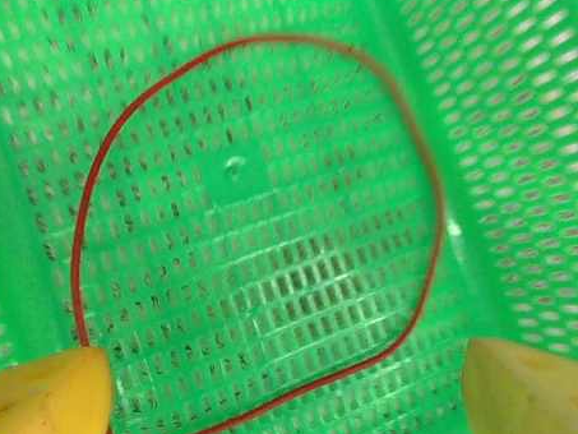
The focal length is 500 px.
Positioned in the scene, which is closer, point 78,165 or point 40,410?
point 40,410

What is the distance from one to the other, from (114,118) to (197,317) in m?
0.093

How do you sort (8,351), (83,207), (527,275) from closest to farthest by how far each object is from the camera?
(8,351) → (83,207) → (527,275)

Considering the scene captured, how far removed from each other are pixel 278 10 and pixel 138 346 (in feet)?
0.540

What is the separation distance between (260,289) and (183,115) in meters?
0.084

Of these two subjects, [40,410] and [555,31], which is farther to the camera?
[555,31]

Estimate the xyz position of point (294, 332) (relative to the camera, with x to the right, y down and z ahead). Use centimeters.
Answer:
(0.2, 5.1, 22.4)

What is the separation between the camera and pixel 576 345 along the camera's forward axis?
0.217m

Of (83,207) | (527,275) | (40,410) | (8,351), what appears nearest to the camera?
(40,410)

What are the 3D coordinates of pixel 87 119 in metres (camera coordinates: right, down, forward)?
(-0.086, -0.042, 0.207)

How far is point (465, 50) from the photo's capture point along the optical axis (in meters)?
0.216

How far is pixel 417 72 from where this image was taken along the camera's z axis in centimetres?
23.9

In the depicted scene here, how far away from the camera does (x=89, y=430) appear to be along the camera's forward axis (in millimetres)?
87

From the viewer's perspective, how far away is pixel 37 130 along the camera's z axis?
0.663 ft

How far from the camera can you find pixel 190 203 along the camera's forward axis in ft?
0.710

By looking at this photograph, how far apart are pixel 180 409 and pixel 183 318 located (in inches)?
1.44

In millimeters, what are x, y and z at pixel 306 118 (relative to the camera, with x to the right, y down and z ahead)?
(8, -47, 233)

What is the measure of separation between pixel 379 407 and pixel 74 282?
14.5 centimetres

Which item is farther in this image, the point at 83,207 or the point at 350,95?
the point at 350,95

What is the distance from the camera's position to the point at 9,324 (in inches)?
7.24

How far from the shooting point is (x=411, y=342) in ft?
0.779

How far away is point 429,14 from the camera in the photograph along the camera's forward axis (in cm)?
22.5

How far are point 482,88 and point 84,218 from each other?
0.179m
